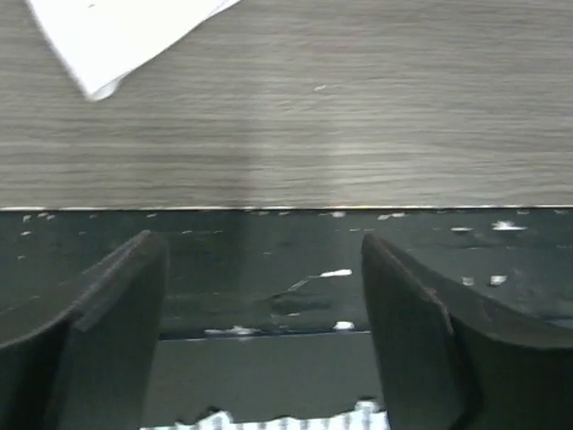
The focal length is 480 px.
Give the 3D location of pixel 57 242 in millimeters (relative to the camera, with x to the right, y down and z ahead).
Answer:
(-104, 12, 214)

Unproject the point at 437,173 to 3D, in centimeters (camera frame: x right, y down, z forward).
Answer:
(7.6, -2.1, 24.0)

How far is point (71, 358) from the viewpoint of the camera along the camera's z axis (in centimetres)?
8.0

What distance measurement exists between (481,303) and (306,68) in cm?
15.7

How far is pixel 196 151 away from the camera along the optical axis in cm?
22.0

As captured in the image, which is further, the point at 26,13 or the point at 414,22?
the point at 414,22

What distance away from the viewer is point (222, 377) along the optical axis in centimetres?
23.2

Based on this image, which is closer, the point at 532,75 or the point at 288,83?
the point at 288,83

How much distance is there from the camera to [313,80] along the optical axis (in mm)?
225

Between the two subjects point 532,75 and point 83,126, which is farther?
point 532,75

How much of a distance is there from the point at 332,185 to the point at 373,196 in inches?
0.85

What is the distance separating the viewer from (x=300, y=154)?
0.228 metres

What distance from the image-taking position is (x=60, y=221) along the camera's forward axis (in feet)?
0.700

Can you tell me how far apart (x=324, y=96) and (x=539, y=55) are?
11.5 cm

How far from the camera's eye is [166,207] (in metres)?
0.221

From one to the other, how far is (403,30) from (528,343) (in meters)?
0.194

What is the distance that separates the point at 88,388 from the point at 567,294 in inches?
10.01

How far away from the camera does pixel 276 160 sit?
226mm

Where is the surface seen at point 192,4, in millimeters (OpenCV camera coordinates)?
(-42, -95, 209)

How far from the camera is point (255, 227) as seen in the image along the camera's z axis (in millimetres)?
228

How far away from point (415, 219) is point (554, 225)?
7.8 centimetres
